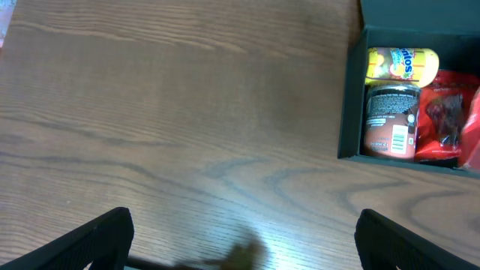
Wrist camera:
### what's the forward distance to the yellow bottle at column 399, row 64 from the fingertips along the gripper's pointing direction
approx. 28.4 centimeters

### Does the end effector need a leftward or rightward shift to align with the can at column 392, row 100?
right

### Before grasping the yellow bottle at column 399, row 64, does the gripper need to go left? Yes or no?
no

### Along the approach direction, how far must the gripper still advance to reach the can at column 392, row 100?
approx. 24.9 centimeters

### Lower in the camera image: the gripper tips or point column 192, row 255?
point column 192, row 255

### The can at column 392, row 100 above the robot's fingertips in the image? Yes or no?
yes

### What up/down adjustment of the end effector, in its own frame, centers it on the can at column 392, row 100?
3.1 centimeters down

